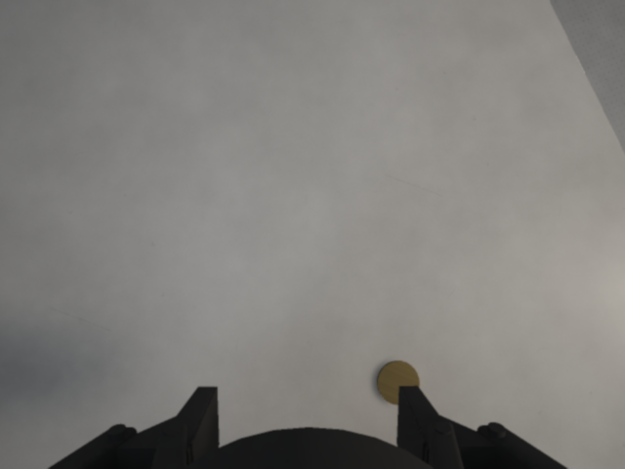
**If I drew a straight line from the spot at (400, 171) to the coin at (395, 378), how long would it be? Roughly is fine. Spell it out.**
thirteen centimetres

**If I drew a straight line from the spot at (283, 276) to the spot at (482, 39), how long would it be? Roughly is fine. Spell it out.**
twenty centimetres

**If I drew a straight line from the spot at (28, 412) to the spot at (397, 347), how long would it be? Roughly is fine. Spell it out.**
twenty-two centimetres

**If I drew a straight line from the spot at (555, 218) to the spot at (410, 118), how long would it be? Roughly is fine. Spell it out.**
eleven centimetres

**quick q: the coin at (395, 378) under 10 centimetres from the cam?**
no

